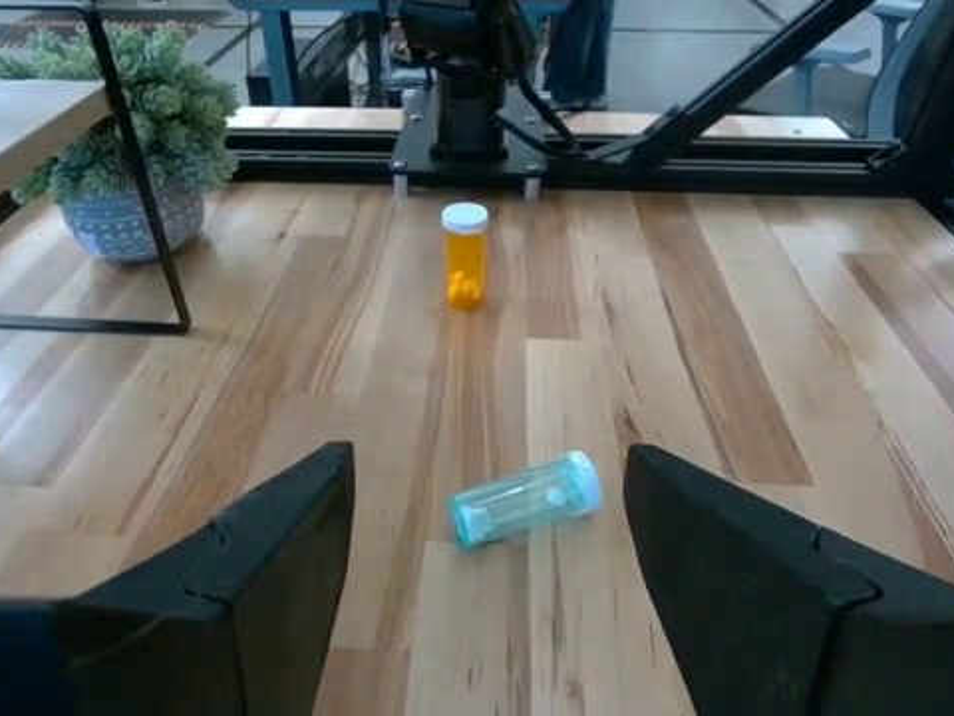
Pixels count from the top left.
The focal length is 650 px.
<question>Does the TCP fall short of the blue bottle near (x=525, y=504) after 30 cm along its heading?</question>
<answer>no</answer>
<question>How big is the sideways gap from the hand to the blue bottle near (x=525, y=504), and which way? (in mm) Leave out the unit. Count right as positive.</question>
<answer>24</answer>
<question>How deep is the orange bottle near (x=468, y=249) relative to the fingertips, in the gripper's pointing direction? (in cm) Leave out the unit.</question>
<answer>28.5</answer>
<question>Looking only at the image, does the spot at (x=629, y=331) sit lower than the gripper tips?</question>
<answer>no</answer>
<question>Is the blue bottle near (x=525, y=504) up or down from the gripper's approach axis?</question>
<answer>down</answer>
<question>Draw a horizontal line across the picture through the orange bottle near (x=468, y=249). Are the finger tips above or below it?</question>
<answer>below</answer>
